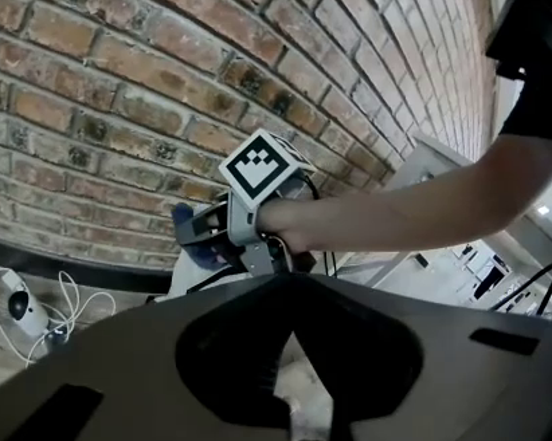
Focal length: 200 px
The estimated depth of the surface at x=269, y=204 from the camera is 21.0 centimeters.
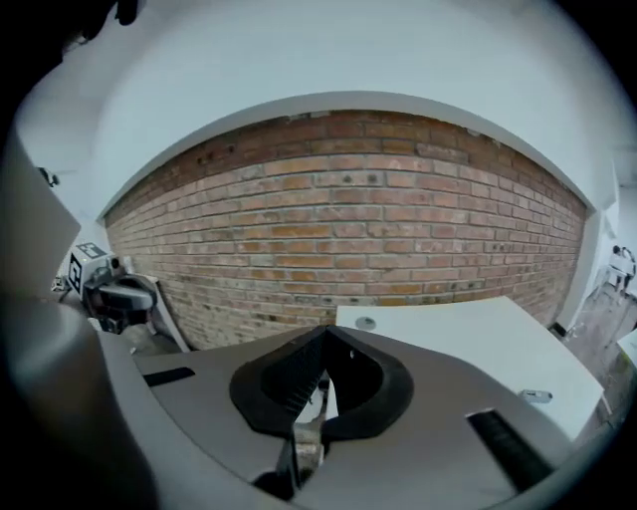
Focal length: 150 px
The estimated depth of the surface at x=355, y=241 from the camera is 52.8 centimeters.
